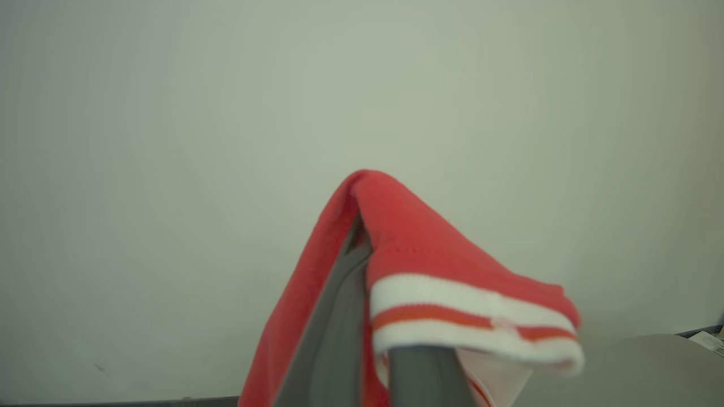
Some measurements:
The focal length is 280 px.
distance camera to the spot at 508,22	45.2 cm
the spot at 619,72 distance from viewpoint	48.1 cm
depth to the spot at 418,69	50.4 cm
